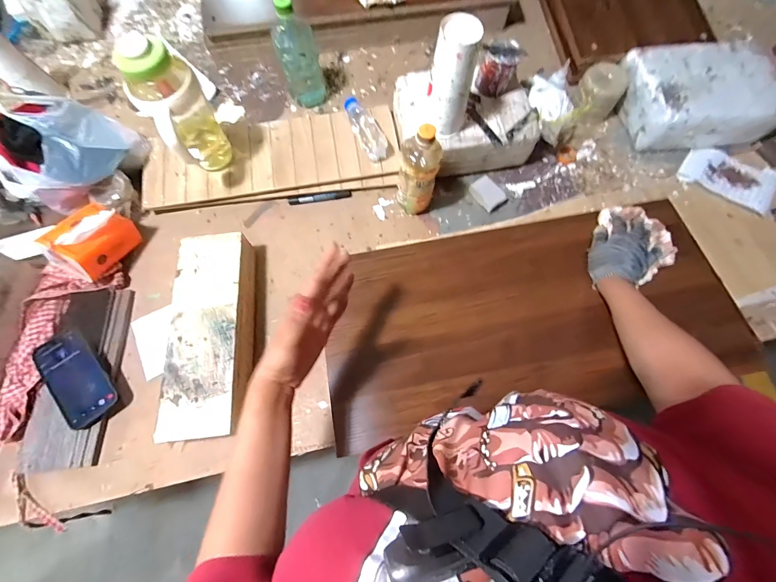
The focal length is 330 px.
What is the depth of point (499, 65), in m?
0.602
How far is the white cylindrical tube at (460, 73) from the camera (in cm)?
55.5
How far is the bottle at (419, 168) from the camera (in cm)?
60.5
